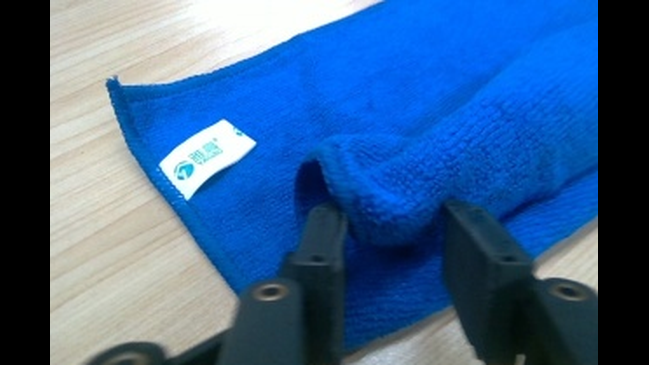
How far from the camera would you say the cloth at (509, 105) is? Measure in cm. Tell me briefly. Estimated at 12.2cm.
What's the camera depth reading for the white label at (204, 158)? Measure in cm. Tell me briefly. Roughly 15.2cm from the viewpoint.
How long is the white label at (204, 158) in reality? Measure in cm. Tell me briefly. Approximately 3.5cm.
